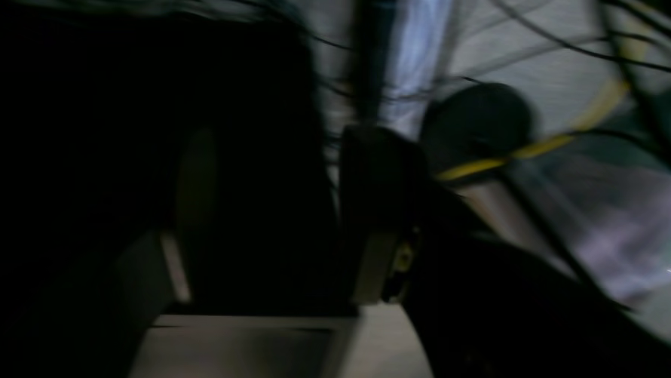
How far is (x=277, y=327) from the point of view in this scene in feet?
0.86

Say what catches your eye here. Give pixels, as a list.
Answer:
- yellow cable (521, 151)

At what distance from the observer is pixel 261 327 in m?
0.26

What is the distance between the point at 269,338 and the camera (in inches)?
10.71

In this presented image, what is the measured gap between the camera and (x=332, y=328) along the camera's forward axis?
26.9cm

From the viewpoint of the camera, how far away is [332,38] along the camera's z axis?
0.57 meters

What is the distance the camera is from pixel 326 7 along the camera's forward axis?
0.55 metres

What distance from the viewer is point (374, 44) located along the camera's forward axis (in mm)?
586

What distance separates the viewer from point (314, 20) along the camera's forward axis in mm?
559
